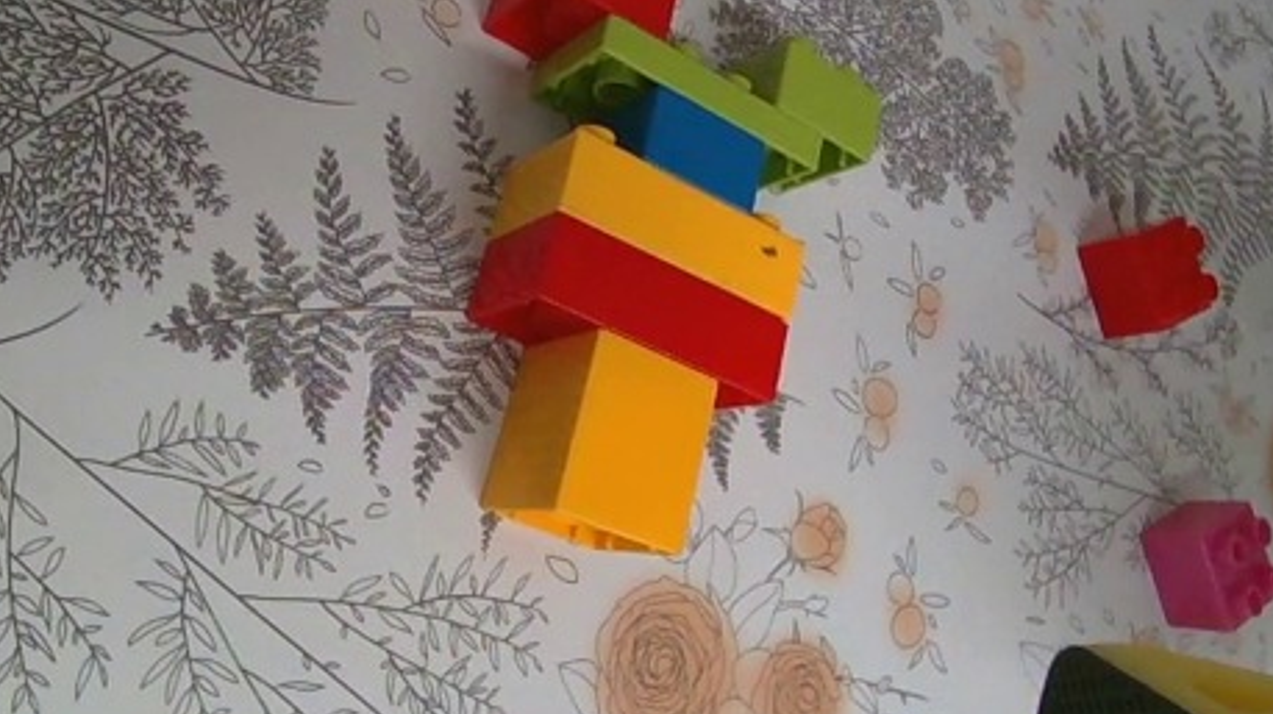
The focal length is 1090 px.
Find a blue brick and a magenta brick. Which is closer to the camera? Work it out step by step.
Blue brick: pixel (662, 126), depth ≈ 23.6 cm
Magenta brick: pixel (1213, 570), depth ≈ 32.5 cm
Comparison: 23.6 < 32.5
Answer: blue brick
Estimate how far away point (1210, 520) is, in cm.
33.2
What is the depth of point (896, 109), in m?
0.32
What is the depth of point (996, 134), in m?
0.34
